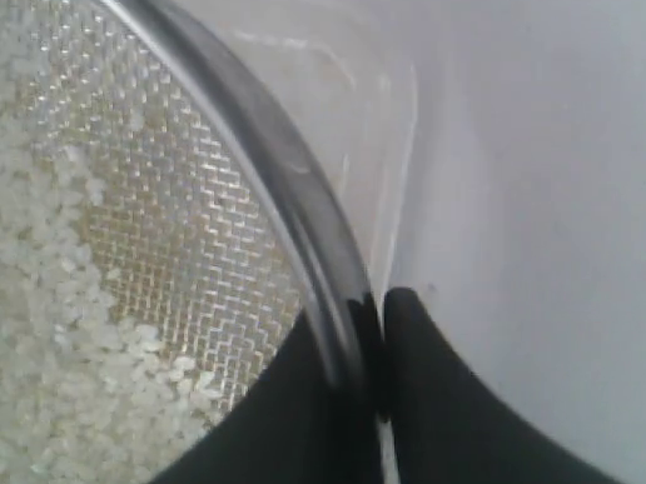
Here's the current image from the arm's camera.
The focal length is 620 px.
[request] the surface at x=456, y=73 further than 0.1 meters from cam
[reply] Yes.
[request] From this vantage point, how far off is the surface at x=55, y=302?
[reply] Around 0.138 meters.
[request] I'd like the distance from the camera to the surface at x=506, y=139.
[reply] 0.165 meters from the camera.
